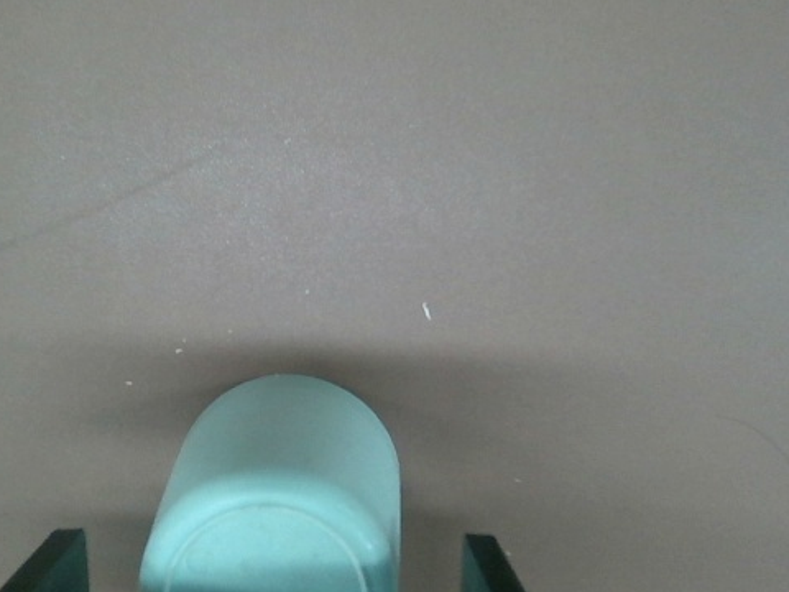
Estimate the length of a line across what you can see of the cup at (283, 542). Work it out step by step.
True size ≈ 5.2 cm
Opposite edges: (149, 537), (397, 547)
Apparent size = √((397 − 149)² + (547 − 537)²) = 248 px
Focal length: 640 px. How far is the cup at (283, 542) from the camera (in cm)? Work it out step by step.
Distance = focal length × true size ÷ apparent size = 640 × 5.2 ÷ 248 = 13.4 cm
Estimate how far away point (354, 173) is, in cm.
21.1
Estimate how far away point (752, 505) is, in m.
0.217
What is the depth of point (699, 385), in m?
0.215
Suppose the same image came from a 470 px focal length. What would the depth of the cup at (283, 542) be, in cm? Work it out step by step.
Distance = focal length × true size ÷ apparent size = 470 × 5.2 ÷ 248 = 9.9 cm
